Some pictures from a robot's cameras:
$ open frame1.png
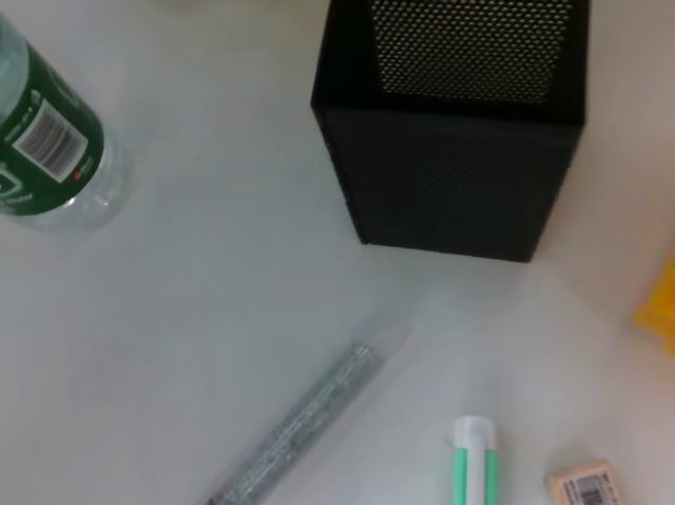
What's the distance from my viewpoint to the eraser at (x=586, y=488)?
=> 22.2 centimetres.
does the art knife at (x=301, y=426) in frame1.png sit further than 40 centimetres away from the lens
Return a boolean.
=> False
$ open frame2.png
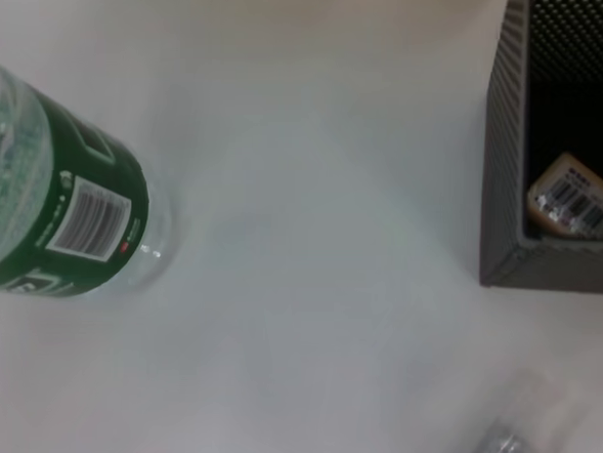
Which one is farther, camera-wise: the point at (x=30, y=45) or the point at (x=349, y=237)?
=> The point at (x=30, y=45).
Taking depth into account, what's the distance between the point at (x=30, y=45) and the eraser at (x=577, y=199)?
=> 22.3 centimetres.
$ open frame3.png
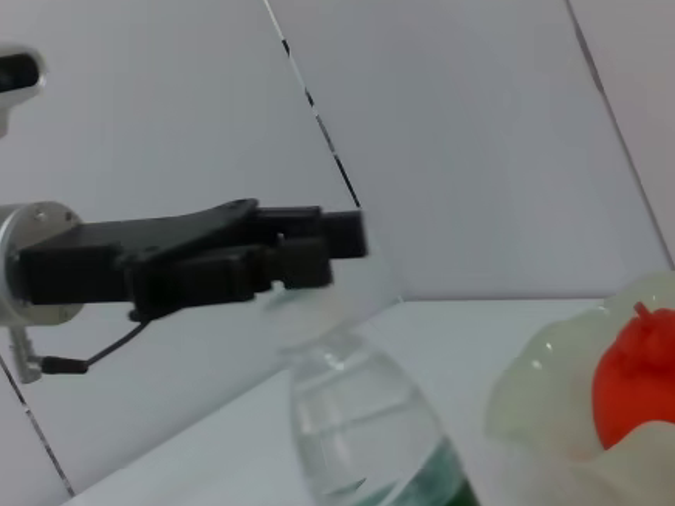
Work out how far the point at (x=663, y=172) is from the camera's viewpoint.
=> 65.7 centimetres.
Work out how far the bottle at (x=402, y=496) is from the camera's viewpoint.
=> 35.6 centimetres.
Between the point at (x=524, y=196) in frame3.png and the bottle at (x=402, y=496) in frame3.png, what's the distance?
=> 47.5 centimetres.
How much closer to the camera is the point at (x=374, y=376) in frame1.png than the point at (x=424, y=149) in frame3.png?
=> 62.7 centimetres.
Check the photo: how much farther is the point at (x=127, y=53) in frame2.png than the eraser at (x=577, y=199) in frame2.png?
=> 5.7 centimetres.
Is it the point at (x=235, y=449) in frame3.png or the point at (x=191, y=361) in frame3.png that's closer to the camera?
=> The point at (x=235, y=449) in frame3.png.
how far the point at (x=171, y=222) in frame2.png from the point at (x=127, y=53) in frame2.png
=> 7.6 centimetres.
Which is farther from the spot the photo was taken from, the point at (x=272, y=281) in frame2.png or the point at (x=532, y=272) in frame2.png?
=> The point at (x=272, y=281) in frame2.png.
